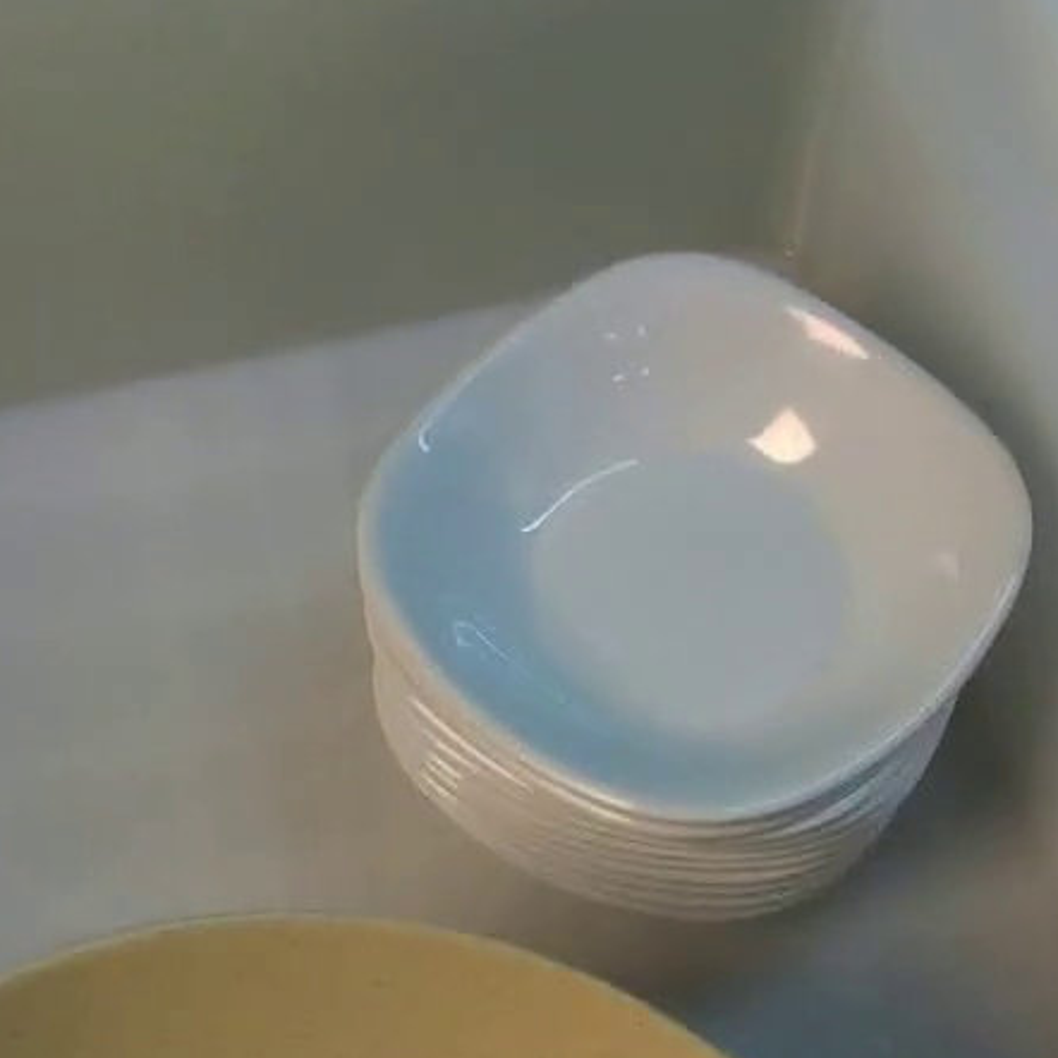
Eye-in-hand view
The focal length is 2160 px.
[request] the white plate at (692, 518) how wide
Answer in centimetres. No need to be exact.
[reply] roughly 13 centimetres
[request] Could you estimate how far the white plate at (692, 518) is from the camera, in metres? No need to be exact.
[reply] roughly 0.47 metres
